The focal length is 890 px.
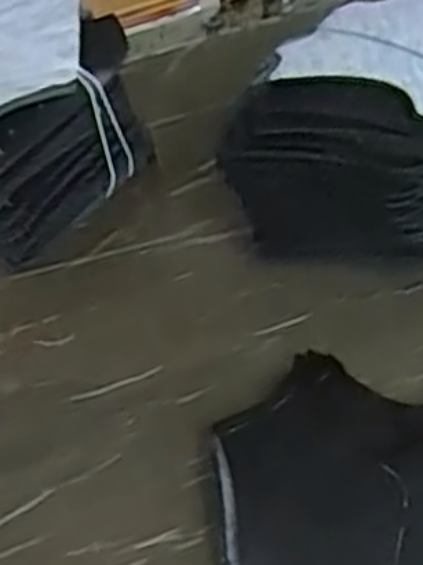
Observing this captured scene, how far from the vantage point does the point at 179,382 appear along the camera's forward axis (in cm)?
44.0

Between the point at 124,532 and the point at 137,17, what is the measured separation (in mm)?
390

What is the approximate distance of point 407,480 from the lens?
1.234 ft

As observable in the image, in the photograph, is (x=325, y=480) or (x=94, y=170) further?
(x=94, y=170)

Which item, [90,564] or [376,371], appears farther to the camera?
[376,371]

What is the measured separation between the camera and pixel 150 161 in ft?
1.781

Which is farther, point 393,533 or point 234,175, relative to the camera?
point 234,175

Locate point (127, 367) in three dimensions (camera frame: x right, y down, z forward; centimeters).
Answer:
(-4.1, 4.2, 44.6)

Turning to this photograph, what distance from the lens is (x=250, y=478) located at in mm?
387

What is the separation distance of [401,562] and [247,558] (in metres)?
0.064

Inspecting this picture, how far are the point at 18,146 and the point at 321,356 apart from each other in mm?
174

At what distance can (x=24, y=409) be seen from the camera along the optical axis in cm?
43.9

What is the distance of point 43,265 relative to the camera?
19.36 inches

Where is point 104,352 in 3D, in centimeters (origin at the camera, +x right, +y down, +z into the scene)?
(-5.3, 3.5, 45.3)

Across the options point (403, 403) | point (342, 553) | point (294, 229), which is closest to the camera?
point (342, 553)

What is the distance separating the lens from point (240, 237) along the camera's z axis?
494 mm

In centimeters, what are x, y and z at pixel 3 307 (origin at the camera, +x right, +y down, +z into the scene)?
(-10.7, 1.4, 47.7)

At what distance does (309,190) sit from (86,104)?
0.119m

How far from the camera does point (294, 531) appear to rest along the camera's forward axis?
0.370 metres

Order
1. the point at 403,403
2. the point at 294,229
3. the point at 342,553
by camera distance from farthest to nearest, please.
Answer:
the point at 294,229 → the point at 403,403 → the point at 342,553

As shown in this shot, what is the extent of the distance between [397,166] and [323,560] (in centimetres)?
18.2

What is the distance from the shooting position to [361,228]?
44.2cm

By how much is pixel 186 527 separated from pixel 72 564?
0.166ft
